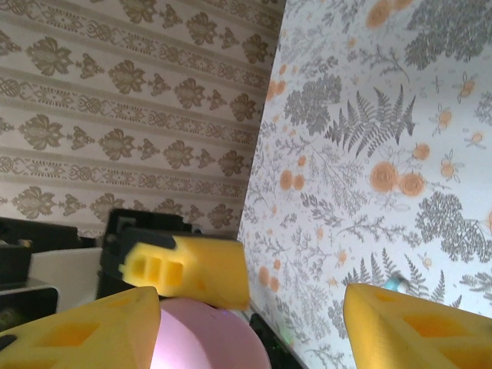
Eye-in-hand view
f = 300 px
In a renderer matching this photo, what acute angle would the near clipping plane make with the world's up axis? Approx. 28 degrees
